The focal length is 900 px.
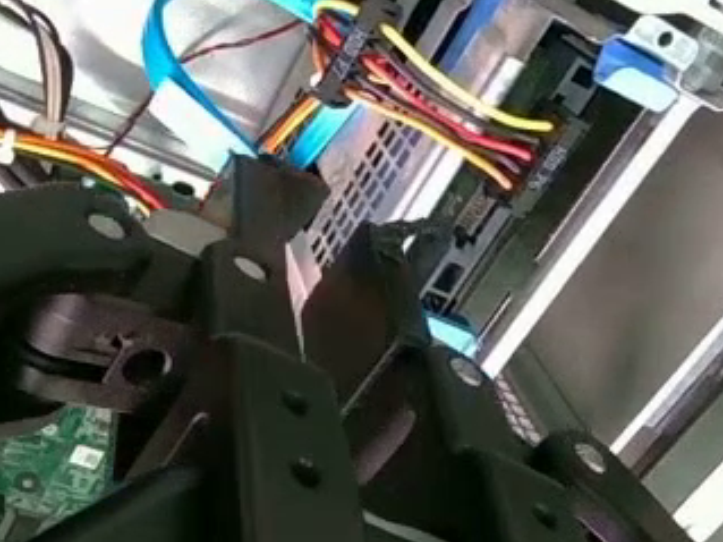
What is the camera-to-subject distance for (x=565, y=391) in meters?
0.303

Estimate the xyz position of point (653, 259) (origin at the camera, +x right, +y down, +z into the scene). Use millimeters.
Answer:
(88, -3, 288)

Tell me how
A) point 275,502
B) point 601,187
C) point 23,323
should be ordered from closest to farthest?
1. point 275,502
2. point 23,323
3. point 601,187

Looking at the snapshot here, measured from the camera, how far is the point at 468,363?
0.131 meters

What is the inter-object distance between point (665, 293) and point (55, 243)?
8.59 inches

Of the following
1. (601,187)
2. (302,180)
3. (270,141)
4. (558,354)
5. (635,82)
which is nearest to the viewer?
(302,180)

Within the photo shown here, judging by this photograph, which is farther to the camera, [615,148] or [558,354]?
[558,354]

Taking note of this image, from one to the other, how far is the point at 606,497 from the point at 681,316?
16.7 cm

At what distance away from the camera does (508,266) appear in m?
0.224

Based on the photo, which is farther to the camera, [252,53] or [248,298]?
[252,53]

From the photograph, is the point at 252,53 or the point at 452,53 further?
the point at 252,53

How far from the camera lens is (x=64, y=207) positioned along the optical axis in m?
0.109

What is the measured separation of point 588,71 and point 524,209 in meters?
0.033

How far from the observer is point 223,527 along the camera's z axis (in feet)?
0.250

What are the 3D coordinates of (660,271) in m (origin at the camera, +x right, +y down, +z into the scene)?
(0.089, 0.000, 0.285)

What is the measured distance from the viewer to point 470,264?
22.2 cm

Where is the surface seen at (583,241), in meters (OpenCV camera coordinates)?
(0.053, -0.007, 0.225)

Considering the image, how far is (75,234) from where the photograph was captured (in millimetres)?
105

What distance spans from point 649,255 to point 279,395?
222 mm

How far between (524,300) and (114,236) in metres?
0.141

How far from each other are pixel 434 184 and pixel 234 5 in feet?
0.489

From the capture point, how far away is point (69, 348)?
102mm

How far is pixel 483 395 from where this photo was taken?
0.124 meters
